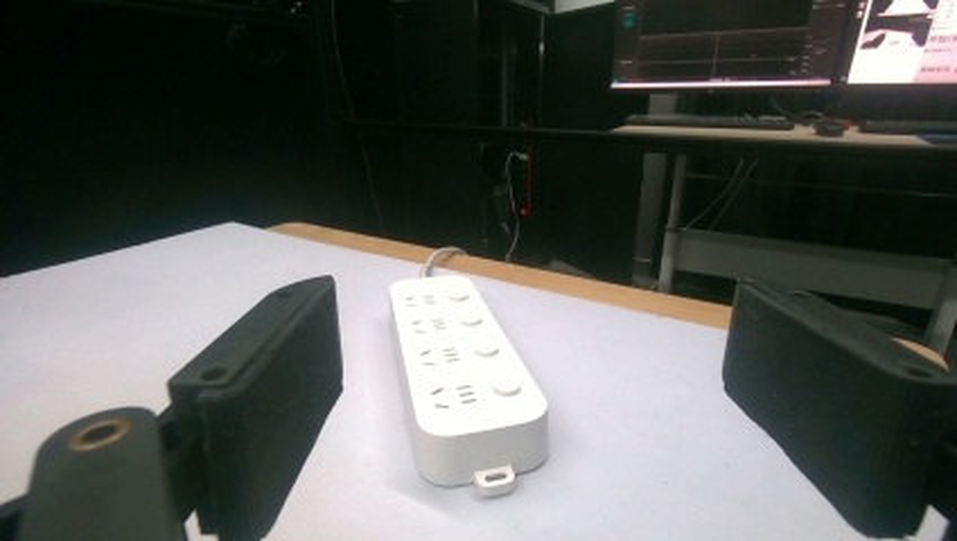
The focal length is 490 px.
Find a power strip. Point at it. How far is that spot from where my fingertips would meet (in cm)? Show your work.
Where the fingertips would meet: at (516, 307), depth ≈ 11.2 cm
Power strip: at (468, 373), depth ≈ 29.6 cm
Ahead = object depth - fingertip depth = 29.6 - 11.2 = 18.4 cm
Right of the fingertips ≈ -1.4 cm
Down from the fingertips ≈ 5.3 cm
Straight-line distance = √(ahead² + right² + down²) = √(18.4² + (-1.4)² + 5.3²) = 19.2 cm
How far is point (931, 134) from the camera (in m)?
1.090
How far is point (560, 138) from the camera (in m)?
1.191
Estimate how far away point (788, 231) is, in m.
1.801
